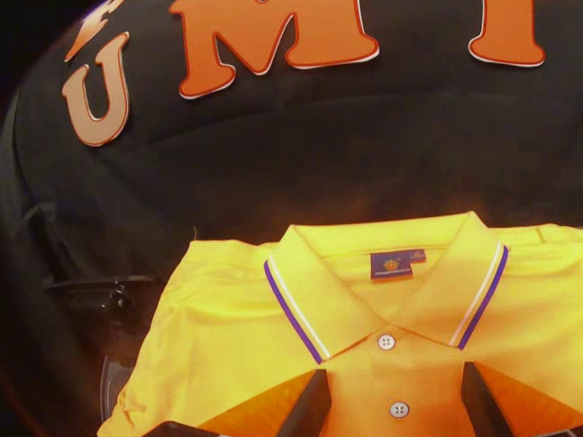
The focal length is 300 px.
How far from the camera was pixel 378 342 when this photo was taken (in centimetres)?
14.8

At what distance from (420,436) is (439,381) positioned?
3.7 centimetres

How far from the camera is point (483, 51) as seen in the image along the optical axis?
37.9 centimetres

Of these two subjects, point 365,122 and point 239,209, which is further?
point 239,209

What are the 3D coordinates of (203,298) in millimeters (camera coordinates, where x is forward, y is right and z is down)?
(225, -75, 69)

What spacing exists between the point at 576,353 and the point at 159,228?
2.848 ft

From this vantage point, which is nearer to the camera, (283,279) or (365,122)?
(283,279)

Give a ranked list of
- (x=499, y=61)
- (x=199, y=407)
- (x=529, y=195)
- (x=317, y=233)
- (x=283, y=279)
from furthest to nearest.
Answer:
(x=529, y=195)
(x=499, y=61)
(x=317, y=233)
(x=283, y=279)
(x=199, y=407)

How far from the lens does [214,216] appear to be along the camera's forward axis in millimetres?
716

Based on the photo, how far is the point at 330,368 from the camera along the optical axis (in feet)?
0.48

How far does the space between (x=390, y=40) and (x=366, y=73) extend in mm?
85

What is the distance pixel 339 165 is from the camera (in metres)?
0.58

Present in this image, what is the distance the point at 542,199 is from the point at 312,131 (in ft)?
1.86

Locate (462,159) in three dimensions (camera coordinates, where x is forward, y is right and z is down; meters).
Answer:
(0.523, 0.336, -0.151)

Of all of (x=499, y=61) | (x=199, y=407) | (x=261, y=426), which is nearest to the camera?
(x=261, y=426)

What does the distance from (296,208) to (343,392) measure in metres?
0.55

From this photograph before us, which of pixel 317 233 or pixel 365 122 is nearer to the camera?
pixel 317 233

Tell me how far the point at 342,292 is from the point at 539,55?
0.62 metres

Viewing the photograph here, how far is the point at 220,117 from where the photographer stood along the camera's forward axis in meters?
0.55

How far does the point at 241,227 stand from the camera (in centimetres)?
72.4

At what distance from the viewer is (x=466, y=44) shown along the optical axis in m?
0.38

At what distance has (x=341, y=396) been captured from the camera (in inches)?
5.12

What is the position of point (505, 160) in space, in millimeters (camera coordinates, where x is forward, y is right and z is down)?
(498, 434, -161)
